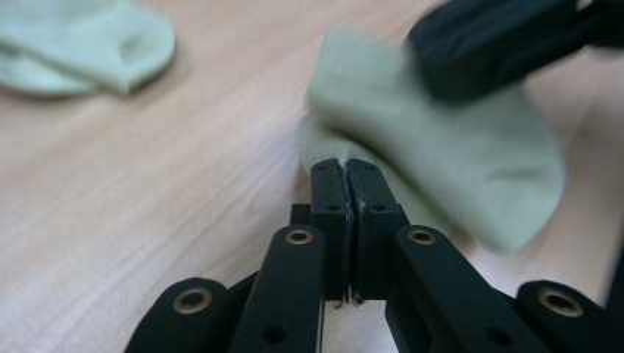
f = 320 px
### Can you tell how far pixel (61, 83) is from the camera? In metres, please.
0.145 metres.

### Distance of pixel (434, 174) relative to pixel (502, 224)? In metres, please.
0.030 metres.

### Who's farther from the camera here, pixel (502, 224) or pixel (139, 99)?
Pixel (139, 99).

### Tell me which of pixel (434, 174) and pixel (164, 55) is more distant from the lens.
Pixel (164, 55).

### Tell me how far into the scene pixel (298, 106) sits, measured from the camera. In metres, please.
0.161 metres.

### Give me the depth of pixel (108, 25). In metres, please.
0.160 metres.

